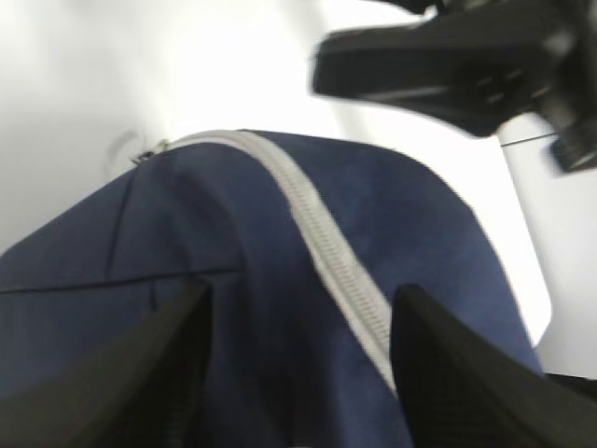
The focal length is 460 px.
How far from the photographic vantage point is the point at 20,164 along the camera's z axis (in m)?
0.263

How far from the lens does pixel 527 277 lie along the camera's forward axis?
0.693 meters

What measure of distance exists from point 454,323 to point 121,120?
10.77 inches

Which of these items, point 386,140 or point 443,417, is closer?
point 443,417

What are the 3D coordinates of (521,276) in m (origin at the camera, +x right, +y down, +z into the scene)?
(0.329, 0.100, 0.682)

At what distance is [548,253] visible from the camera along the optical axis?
74.9 cm

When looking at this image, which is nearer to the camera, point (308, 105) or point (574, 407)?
point (574, 407)

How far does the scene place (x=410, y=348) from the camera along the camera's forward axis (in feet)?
0.342

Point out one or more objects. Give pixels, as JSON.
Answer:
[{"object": "blue fabric", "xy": [242, 280]}, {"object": "zipper", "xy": [326, 251]}]

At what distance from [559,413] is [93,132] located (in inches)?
11.61

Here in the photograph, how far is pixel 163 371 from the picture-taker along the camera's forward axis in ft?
0.264

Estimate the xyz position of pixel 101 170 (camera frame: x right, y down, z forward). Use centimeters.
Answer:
(-12.5, -2.4, 29.4)

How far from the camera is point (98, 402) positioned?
6.4 cm

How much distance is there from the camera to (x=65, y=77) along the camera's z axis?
29.0cm

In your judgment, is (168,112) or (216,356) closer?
(216,356)

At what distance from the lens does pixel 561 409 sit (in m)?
0.066

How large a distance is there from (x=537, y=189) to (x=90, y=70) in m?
0.673

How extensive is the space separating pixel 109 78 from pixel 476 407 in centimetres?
30.6
